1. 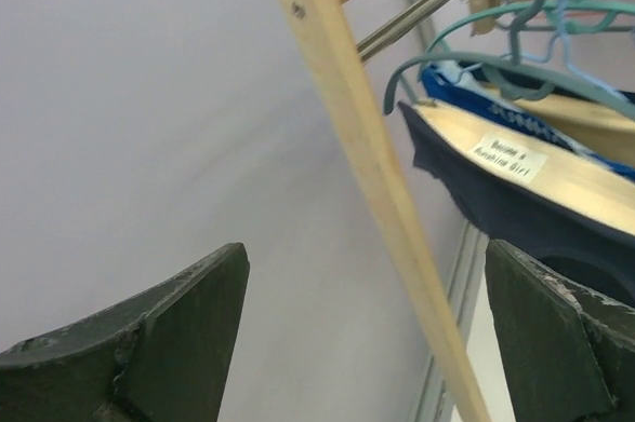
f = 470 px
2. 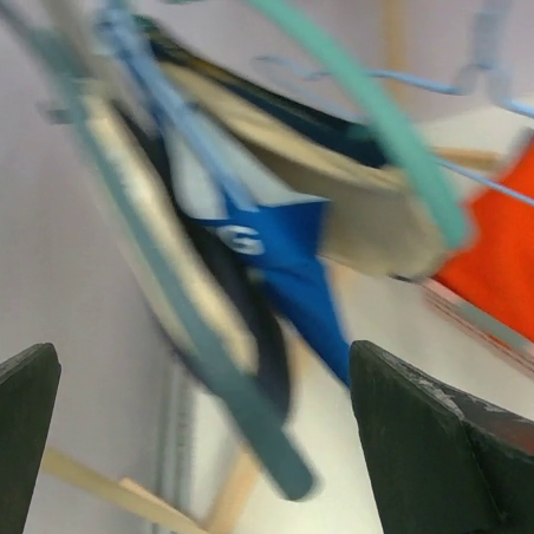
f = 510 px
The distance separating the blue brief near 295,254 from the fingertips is nine centimetres.
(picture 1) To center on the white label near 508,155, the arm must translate right.
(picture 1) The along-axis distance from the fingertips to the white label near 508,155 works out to seventeen centimetres.
